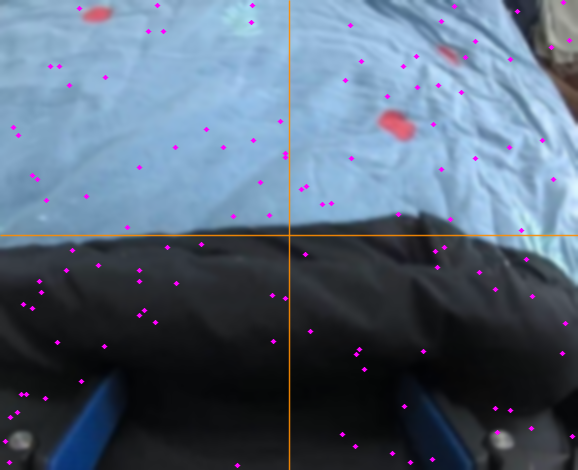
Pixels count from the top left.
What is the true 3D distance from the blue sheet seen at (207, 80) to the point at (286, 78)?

83 mm

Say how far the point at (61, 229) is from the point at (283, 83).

253 mm

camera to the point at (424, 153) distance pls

341 mm

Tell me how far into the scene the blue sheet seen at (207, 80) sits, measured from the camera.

321 mm

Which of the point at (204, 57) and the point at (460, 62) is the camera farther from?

the point at (460, 62)

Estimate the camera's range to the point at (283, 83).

343 mm

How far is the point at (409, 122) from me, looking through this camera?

360 mm

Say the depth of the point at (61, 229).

206 mm

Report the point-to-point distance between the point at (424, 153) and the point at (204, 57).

252 mm

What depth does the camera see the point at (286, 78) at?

349 mm

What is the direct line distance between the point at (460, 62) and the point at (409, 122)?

267 mm

